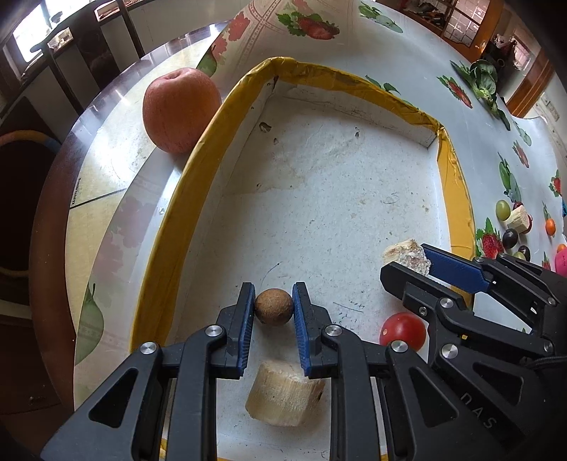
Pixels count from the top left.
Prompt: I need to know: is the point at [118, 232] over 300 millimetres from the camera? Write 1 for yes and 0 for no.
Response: 0

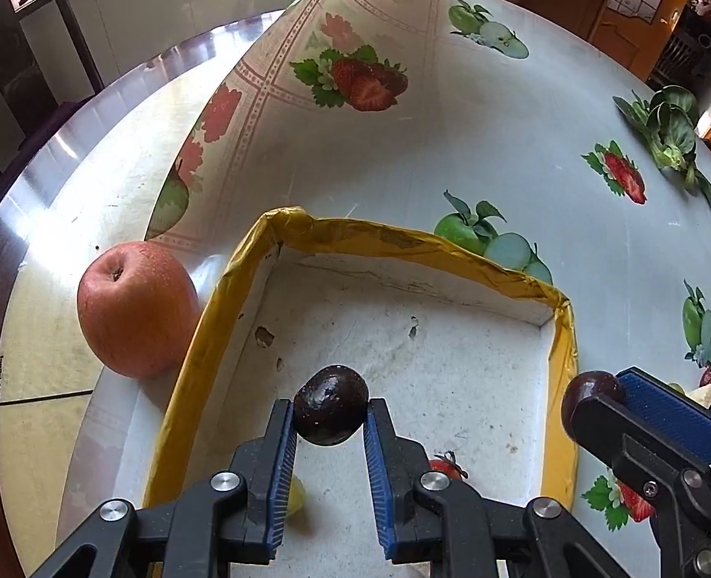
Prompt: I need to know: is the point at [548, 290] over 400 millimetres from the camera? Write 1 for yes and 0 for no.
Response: 0

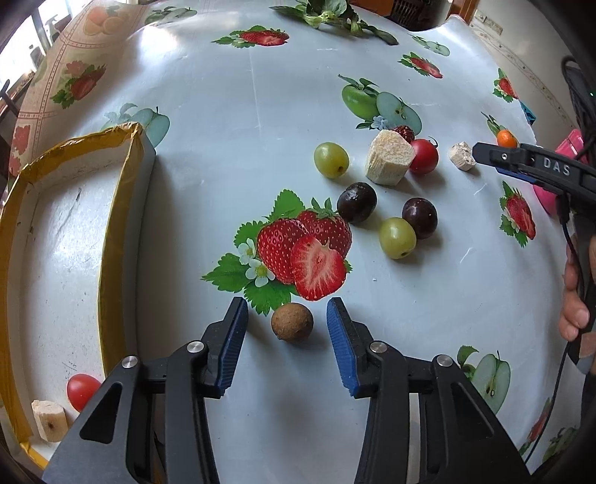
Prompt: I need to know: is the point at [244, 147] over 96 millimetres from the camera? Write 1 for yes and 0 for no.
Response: 1

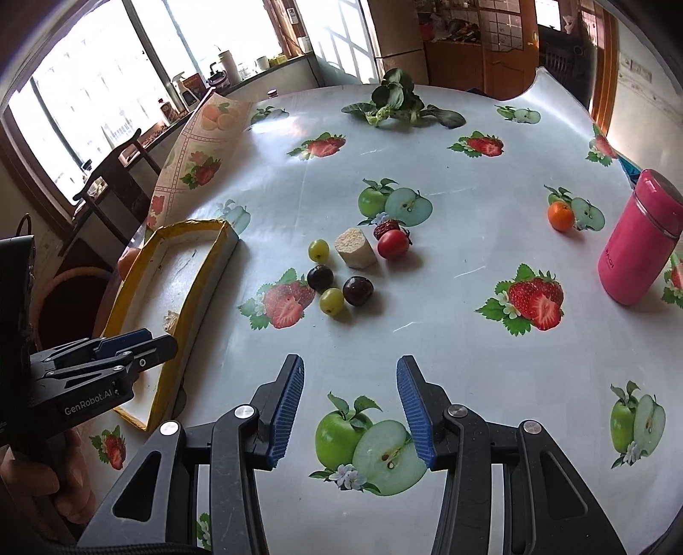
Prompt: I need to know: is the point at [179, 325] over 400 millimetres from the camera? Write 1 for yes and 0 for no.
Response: 0

